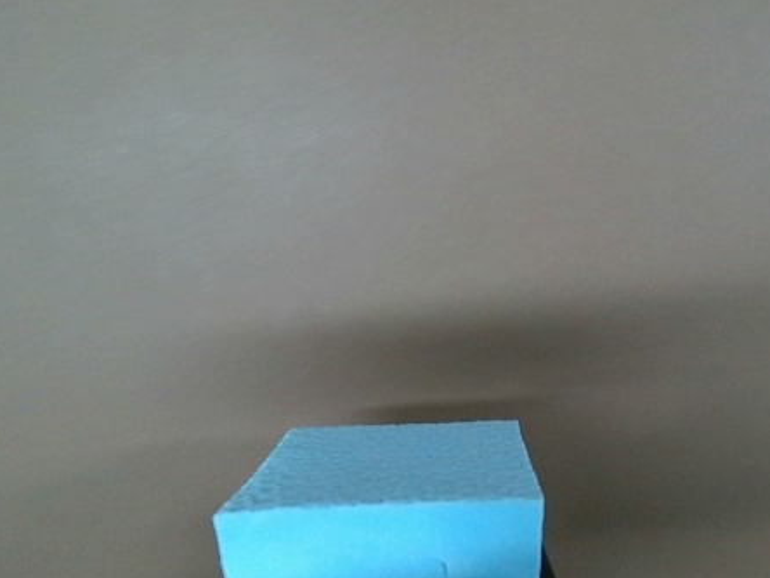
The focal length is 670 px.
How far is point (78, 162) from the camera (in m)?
0.219
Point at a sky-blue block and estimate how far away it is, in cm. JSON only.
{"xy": [384, 547], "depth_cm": 11.9}
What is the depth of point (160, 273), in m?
0.226
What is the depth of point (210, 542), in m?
0.240
